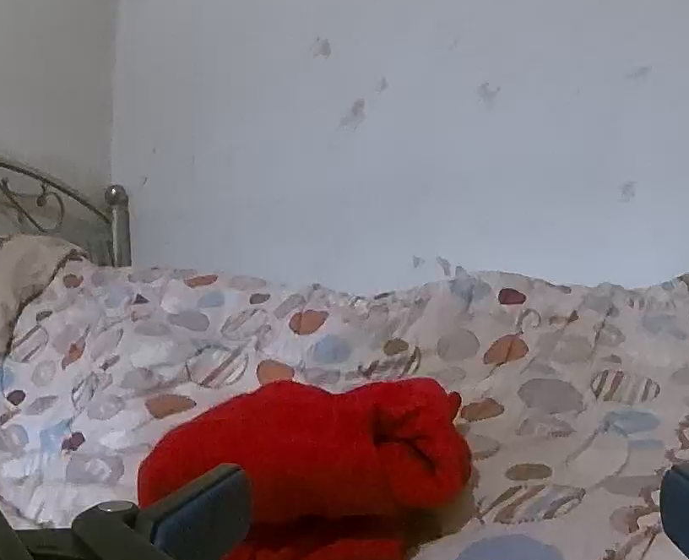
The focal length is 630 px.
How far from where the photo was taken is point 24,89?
5.713 feet

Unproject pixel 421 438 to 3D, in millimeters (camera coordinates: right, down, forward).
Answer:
(48, 102, 396)

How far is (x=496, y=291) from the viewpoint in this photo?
2.928 feet

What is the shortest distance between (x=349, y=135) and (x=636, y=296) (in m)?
1.094

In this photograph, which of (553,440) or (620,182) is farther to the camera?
(620,182)

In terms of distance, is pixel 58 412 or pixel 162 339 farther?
pixel 162 339

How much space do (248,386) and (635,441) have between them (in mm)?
458

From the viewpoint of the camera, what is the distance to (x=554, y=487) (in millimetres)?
411

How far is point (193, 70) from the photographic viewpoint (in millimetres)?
2002

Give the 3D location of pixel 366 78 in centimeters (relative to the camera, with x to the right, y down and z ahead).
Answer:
(4.9, -57.8, 176.3)

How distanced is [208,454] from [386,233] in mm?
1429

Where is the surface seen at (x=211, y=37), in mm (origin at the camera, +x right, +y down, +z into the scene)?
(-463, -800, 1971)

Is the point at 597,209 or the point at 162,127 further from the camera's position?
the point at 162,127

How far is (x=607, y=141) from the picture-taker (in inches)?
59.31

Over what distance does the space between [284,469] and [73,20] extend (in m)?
2.078

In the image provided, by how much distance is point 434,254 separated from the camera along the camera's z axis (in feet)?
5.592

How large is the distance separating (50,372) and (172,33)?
1.523 m

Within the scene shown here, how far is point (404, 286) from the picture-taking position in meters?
1.742

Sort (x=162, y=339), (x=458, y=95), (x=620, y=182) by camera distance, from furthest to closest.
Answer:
(x=458, y=95) > (x=620, y=182) > (x=162, y=339)

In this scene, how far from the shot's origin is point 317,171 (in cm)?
183.2

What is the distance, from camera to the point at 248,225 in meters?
1.931

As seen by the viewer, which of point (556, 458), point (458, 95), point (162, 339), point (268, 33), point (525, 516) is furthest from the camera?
point (268, 33)

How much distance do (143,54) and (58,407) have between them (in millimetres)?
1680
